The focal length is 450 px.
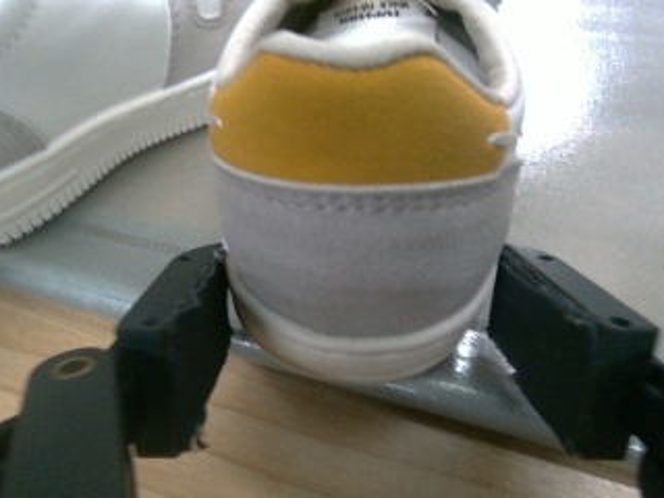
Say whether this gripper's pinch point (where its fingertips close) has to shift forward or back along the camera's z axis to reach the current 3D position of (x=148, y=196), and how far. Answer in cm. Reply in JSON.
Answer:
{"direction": "forward", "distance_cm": 3.6}

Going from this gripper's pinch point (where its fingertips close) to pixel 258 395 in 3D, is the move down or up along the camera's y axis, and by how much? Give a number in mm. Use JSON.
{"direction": "down", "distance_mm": 30}

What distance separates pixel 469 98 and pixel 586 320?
37 millimetres

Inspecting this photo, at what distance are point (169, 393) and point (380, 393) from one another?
0.185 ft

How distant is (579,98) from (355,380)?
15.0 cm

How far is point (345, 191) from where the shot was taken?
0.212ft

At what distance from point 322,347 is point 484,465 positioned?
0.052 m

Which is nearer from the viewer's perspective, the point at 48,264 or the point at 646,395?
the point at 646,395

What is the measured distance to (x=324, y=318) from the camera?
0.076 m

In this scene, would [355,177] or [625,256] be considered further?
[625,256]

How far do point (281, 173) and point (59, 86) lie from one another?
0.106 meters

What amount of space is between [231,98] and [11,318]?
105 millimetres

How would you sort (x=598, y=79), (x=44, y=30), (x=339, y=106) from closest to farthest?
(x=339, y=106), (x=44, y=30), (x=598, y=79)

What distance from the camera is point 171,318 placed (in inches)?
2.63

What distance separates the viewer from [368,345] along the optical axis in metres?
0.078

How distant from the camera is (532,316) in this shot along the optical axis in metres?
0.079

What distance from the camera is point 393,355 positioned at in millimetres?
79

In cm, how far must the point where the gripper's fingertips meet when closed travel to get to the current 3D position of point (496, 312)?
3.6

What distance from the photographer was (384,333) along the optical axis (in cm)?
7.7

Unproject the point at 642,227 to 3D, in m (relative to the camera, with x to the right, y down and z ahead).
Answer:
(0.093, -0.007, 0.136)

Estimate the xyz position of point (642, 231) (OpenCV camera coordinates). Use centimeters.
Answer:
(9.2, -0.5, 13.5)

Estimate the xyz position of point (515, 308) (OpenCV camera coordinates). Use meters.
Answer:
(0.034, 0.011, 0.083)

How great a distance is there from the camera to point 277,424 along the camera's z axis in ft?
0.349

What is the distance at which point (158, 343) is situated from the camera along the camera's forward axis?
64 millimetres

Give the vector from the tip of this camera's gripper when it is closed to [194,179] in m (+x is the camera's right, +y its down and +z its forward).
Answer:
(-0.053, -0.030, 0.040)

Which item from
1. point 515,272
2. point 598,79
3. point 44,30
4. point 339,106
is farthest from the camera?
point 598,79

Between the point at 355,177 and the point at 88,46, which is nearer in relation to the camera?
the point at 355,177
